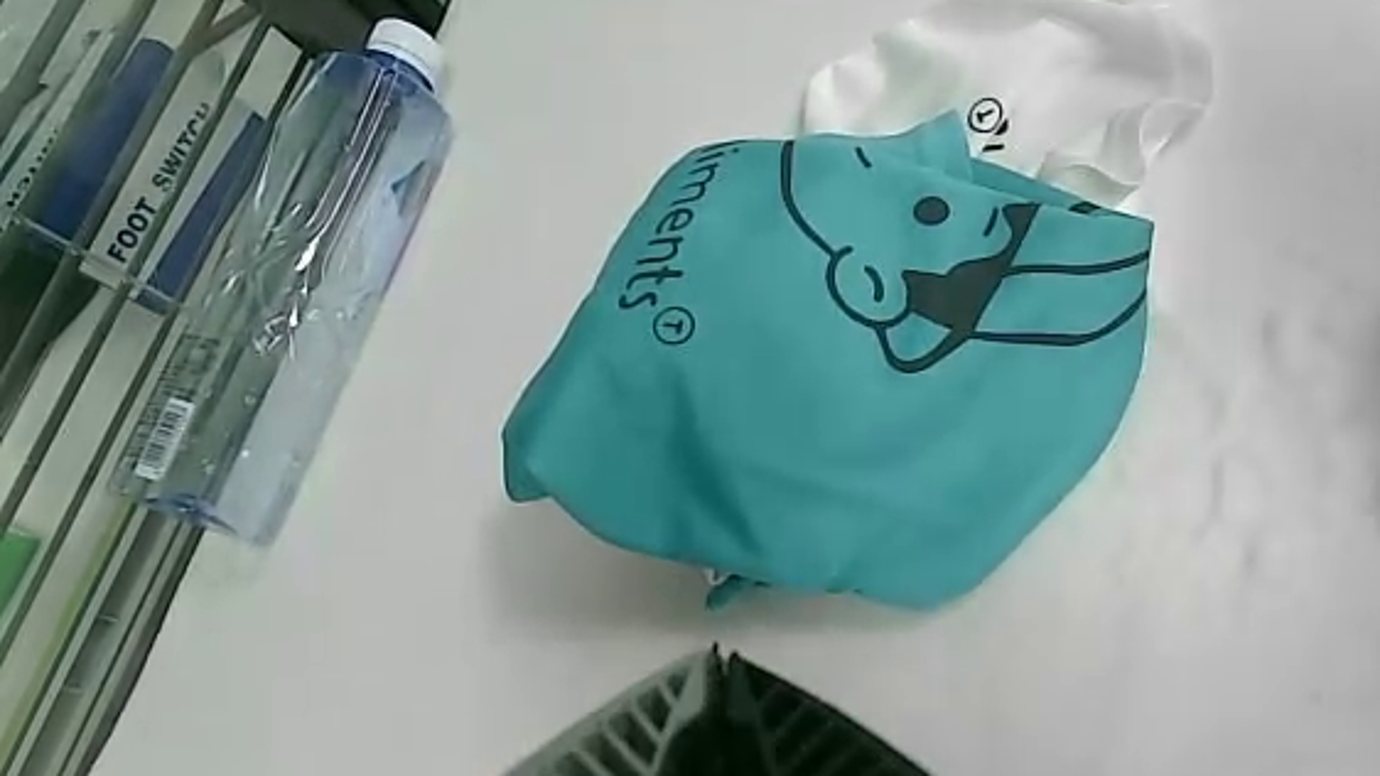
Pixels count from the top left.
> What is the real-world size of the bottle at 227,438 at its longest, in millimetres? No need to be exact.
Approximately 233 mm.
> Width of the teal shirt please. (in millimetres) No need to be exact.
Approximately 158 mm.
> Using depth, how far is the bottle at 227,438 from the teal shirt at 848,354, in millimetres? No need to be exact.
Approximately 275 mm.
